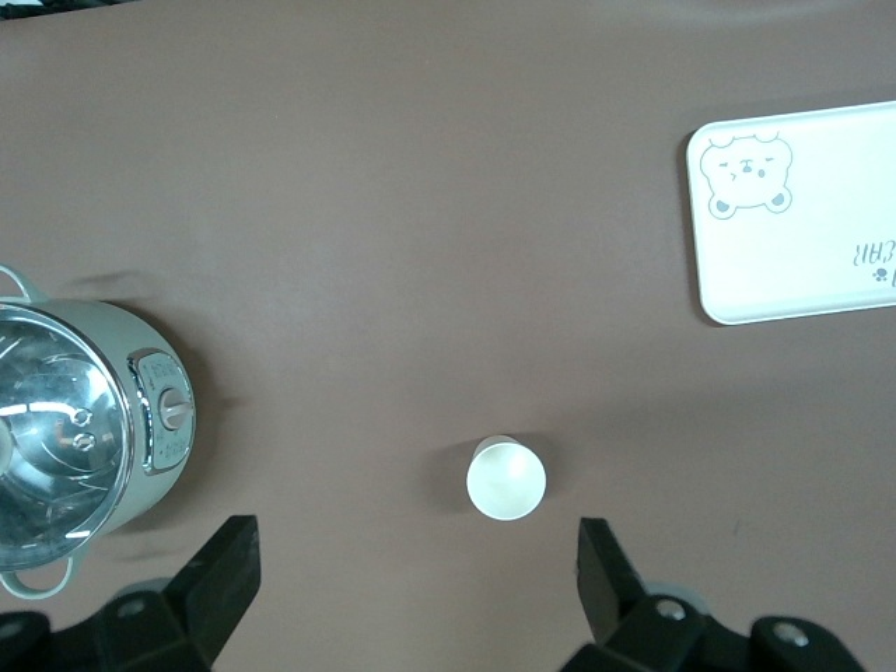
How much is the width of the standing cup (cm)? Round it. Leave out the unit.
8

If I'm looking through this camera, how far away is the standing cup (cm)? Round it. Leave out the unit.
53

